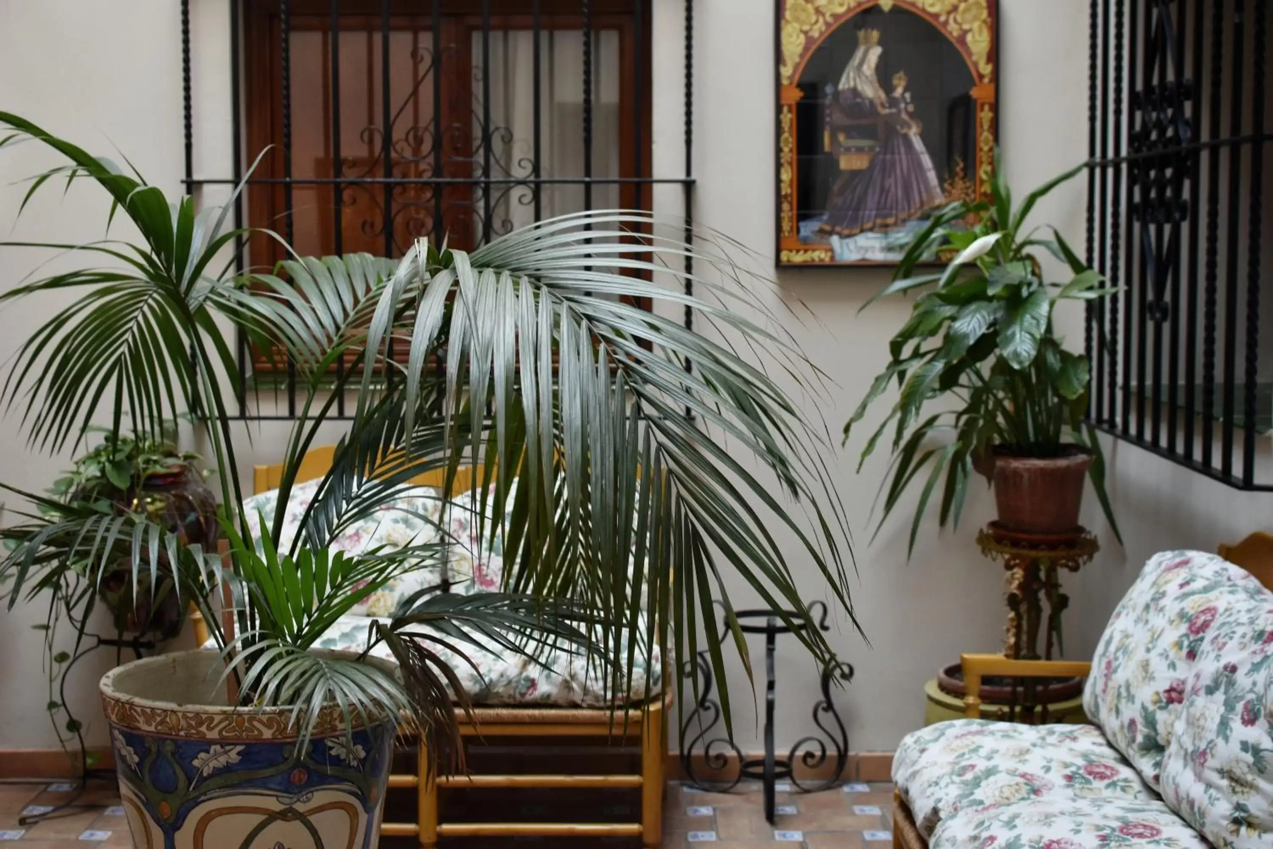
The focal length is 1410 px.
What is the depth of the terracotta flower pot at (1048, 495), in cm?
354.7
